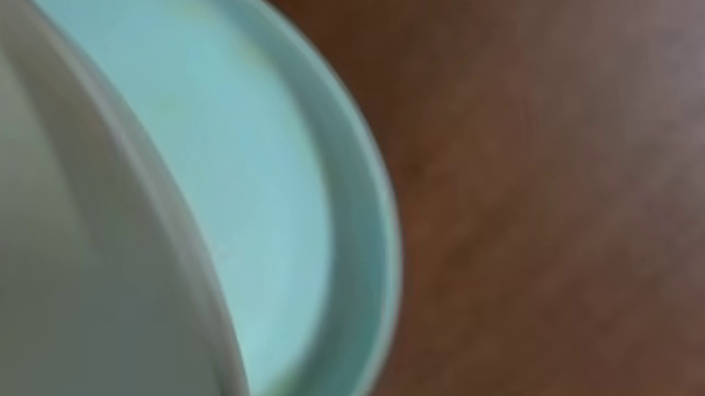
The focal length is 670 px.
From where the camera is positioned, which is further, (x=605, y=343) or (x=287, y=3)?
(x=605, y=343)

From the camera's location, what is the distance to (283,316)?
204 mm

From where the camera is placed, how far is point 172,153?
0.18 metres

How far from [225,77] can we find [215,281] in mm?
60

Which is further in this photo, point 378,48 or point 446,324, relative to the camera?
point 446,324

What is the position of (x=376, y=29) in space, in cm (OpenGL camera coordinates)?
(0.5, 4.2, -17.4)

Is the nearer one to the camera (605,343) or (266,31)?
(266,31)

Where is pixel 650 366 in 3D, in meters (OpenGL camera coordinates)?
(0.086, -0.050, -0.209)

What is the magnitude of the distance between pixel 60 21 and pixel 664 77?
0.15 metres

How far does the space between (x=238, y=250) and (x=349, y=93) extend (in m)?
0.06

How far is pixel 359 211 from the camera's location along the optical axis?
0.626ft

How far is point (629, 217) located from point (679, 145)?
0.02 metres

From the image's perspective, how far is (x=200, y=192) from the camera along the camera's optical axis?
0.19m

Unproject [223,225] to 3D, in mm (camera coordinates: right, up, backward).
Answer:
(-38, -8, -193)

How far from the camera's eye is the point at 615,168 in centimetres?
18.7

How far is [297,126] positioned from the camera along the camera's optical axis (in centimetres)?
18.3

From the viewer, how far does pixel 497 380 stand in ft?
0.69

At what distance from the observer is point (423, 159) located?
0.19 m

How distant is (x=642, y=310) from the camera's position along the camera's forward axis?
0.20 meters
